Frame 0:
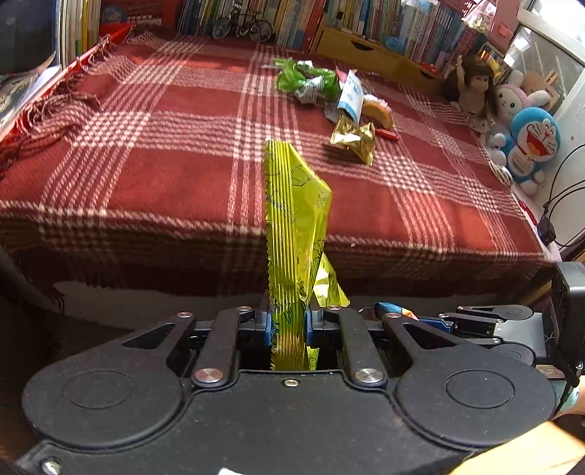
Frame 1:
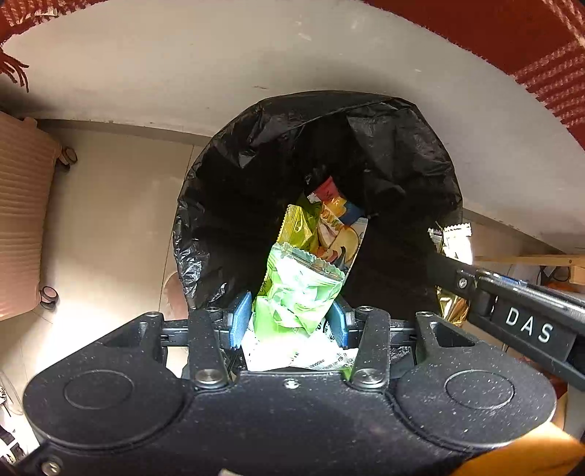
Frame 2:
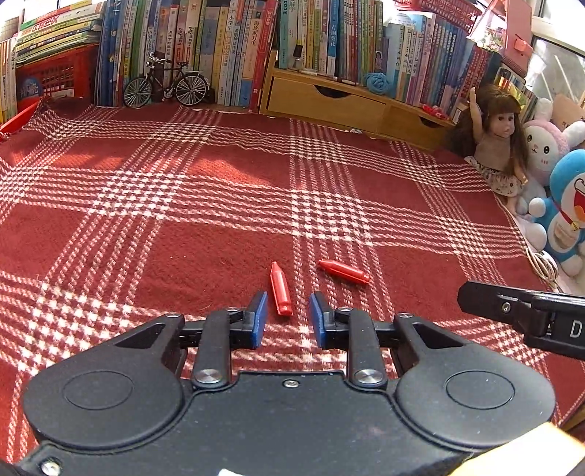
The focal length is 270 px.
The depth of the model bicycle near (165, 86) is 443mm.
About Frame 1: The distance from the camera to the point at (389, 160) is 271mm.
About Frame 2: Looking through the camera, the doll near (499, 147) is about 437mm away.
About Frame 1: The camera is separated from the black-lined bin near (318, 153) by 343mm.
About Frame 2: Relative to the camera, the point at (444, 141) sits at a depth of 533mm.
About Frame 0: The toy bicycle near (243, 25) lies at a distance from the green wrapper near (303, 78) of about 351mm.
